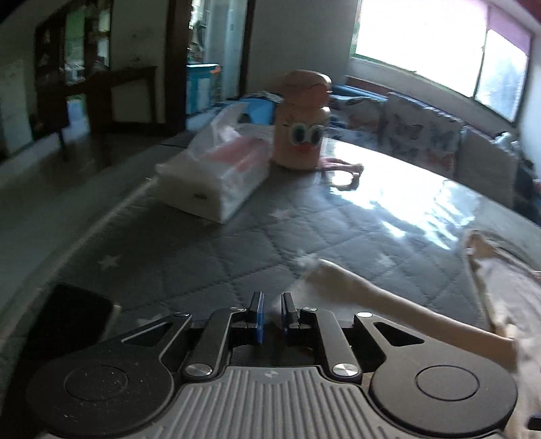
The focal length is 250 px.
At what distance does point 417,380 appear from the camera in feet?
0.164

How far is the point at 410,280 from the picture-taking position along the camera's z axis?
230mm

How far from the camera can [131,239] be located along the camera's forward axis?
229mm

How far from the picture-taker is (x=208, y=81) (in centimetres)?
289.0

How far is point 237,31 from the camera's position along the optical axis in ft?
9.450

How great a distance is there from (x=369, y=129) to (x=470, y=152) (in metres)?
0.831

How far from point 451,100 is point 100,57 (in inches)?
151.17

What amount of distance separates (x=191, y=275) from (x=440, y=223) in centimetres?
35.3

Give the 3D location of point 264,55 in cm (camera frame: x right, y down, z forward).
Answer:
(-7.0, -144.5, 161.3)

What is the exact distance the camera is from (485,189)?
1.356 metres

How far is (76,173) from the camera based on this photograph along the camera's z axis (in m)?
1.704

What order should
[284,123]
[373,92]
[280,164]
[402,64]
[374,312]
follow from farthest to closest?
[402,64], [373,92], [280,164], [284,123], [374,312]

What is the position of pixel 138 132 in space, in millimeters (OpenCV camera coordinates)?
(-1486, -1165, 2325)

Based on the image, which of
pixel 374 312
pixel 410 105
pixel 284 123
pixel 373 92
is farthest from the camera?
pixel 373 92

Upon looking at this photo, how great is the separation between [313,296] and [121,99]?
2.988 meters

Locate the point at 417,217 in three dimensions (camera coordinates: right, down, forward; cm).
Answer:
(21.3, -2.9, 32.7)

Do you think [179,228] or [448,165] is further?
[448,165]

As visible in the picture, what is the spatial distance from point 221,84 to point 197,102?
71.2cm

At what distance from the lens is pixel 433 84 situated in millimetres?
1765

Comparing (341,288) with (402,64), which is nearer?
(341,288)

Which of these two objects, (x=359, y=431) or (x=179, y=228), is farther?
(x=179, y=228)

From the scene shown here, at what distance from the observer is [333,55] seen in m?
1.496

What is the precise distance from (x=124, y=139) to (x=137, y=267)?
109.65 inches
